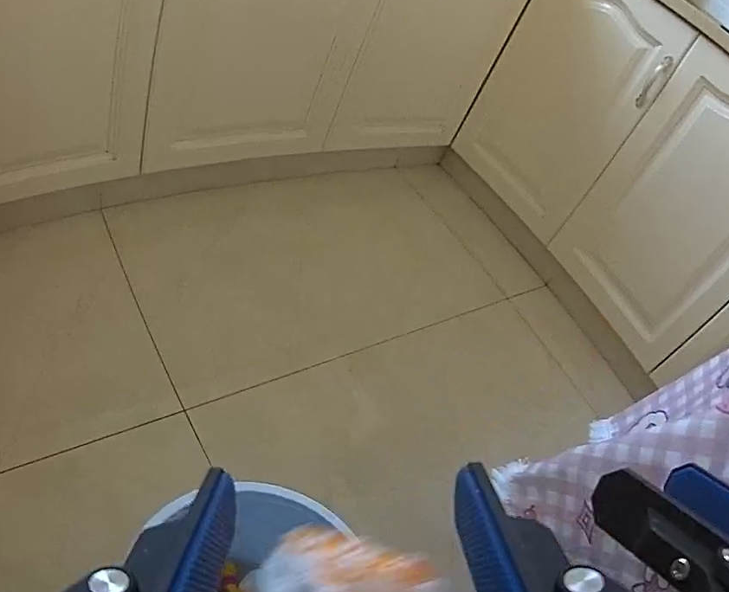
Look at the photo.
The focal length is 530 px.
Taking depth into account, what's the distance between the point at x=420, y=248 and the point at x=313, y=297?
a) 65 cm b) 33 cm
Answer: b) 33 cm
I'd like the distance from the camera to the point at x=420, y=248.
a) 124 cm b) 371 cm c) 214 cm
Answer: a) 124 cm
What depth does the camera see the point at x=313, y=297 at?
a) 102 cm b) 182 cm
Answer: a) 102 cm
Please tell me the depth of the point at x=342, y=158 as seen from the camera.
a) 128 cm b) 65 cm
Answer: a) 128 cm
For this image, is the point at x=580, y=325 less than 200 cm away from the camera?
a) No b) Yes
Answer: b) Yes
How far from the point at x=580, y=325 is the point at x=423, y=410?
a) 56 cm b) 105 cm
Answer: a) 56 cm
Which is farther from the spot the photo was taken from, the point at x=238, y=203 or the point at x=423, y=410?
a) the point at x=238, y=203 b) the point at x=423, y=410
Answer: a) the point at x=238, y=203
